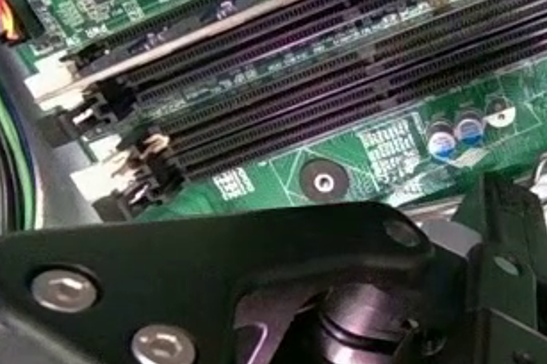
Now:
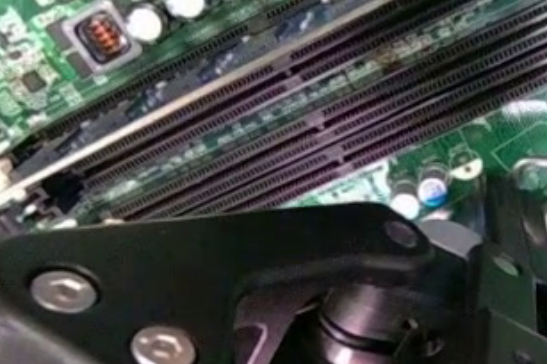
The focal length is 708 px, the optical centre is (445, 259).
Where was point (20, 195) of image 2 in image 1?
[77, 99]
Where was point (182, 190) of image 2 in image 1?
[229, 112]
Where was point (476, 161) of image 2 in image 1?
[510, 109]
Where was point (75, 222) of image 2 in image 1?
[122, 137]
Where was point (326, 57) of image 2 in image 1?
out of view
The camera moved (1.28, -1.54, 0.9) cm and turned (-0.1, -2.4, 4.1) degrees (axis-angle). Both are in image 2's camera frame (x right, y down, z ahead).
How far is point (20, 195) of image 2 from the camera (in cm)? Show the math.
Same point in image 1: (77, 99)
Lens distortion: small
Corrected for the turn = (77, 99) rotated by (0.1, 2.4, -4.1) degrees = (104, 126)
Parallax in x = 104 − 20 = 84 px
Pixels from centre = 104 − 445 = -341 px
Depth = (focal length × move right − pixels from centre × move ahead) / parallax = (708 × 1.28 − (-341) × 0.9) / 84 = (906.24 − (-306.9)) / 84 = 1213.14 / 84 = 14.4 cm
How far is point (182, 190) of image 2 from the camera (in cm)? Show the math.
Same point in image 1: (229, 112)
Lens distortion: small
Corrected for the turn = (229, 112) rotated by (0.1, 2.4, -4.1) degrees = (251, 127)
Parallax in x = 251 − 182 = 69 px
Pixels from centre = 251 − 445 = -194 px
Depth = (focal length × move right − pixels from centre × move ahead) / parallax = (708 × 1.28 − (-194) × 0.9) / 69 = (906.24 − (-174.6)) / 69 = 1080.84 / 69 = 15.7 cm
